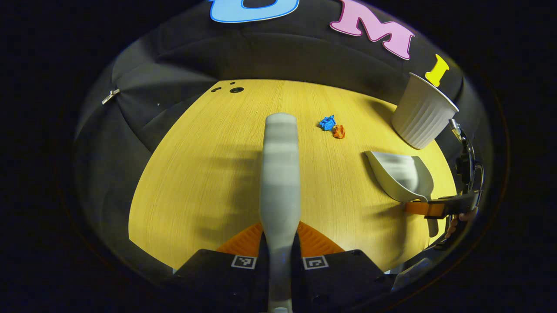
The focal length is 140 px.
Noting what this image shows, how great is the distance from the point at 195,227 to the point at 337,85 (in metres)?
0.687

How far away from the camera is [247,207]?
200 millimetres

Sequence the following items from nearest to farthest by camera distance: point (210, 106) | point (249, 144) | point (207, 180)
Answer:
point (207, 180) < point (249, 144) < point (210, 106)

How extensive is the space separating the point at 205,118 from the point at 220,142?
0.423 feet

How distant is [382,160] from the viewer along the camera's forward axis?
248 millimetres

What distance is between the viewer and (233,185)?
22.1cm

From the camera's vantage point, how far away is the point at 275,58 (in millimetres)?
385

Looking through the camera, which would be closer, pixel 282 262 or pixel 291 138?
pixel 282 262

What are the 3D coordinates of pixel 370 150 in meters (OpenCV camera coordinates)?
(0.221, -0.024, 0.278)

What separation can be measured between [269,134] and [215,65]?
553mm

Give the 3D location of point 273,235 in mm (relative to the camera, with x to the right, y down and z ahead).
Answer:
(-4, 69, 96)

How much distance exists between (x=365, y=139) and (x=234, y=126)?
32.5 cm

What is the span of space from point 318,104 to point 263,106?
6.56 inches

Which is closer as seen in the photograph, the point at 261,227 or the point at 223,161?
the point at 261,227

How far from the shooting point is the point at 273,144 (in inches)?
4.97

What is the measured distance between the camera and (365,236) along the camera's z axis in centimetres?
16.4

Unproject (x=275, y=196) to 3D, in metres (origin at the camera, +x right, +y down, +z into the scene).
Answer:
(-0.002, 0.034, 0.106)

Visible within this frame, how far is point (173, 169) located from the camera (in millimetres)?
233

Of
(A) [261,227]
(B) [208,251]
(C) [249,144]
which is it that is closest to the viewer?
(B) [208,251]

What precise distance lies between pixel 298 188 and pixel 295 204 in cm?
1.6

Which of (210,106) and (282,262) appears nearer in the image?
(282,262)

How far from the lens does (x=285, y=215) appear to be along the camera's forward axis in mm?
101

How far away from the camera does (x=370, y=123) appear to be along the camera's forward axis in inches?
13.43
